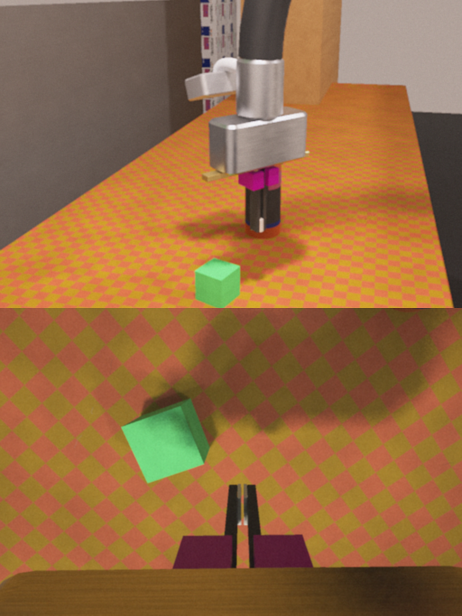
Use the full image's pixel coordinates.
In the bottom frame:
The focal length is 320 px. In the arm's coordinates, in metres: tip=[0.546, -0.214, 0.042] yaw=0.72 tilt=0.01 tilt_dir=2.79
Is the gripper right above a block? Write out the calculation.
Block: pixel (167, 441)
Where the gripper would land: (242, 451)
Offset right in the image ≈ -0.041 m
Offset up in the image ≈ 0.016 m
Image right, in the arm's axes = (cos(yaw), sin(yaw)) = (cos(0.72), sin(0.72)) = (0.752, 0.659)
Image up, in the arm's axes = (-sin(yaw), cos(yaw)) = (-0.659, 0.752)
Move = offset right * image right + offset up * image up = -0.041 * (0.752, 0.659) + 0.016 * (-0.659, 0.752) = (-0.041, -0.015) m
Target = tip + move = (0.546, -0.214) + (-0.041, -0.015) = (0.505, -0.229) m
Length of the move = sqrt((-0.041)^2 + (-0.015)^2) = 0.044 m
Lined up (within 0.02 m)? 0.044 >= 0.02, so no
